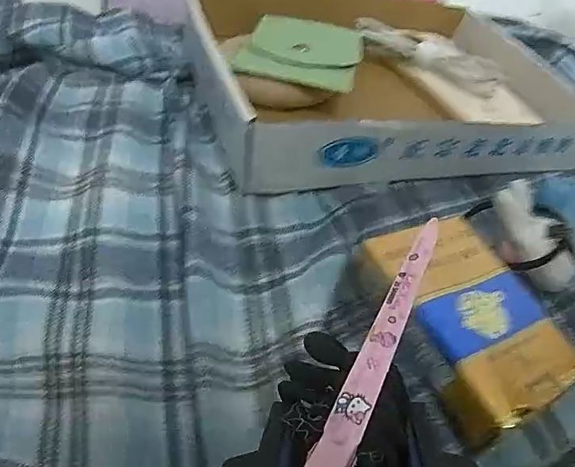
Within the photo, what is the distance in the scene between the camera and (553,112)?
31.2 centimetres

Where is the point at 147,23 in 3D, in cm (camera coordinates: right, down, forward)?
(-10.2, -15.1, 32.0)

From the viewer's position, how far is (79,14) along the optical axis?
11.43 inches

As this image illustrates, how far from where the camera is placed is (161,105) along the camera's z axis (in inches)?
10.91

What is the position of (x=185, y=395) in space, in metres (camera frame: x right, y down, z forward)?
(-0.034, 0.051, 0.149)

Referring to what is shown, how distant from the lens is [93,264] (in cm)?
18.7

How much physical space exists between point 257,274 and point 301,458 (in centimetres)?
9.7

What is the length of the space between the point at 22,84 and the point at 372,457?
25.7 cm

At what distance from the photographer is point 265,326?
0.170 metres

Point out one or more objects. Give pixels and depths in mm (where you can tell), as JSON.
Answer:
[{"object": "pink tag", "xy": [373, 359], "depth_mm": 110}, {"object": "black hair tie", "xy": [326, 383]}, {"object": "cardboard tray", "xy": [413, 152], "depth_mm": 230}]

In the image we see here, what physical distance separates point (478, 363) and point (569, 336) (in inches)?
2.74

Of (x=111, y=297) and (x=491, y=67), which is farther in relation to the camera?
(x=491, y=67)

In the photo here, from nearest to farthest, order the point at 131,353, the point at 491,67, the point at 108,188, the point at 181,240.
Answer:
the point at 131,353 → the point at 181,240 → the point at 108,188 → the point at 491,67

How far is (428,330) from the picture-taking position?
0.156 m

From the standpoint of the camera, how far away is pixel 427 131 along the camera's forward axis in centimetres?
22.0

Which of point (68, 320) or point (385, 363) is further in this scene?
point (68, 320)

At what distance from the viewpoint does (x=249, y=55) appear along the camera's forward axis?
27.7cm

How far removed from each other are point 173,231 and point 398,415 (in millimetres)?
127
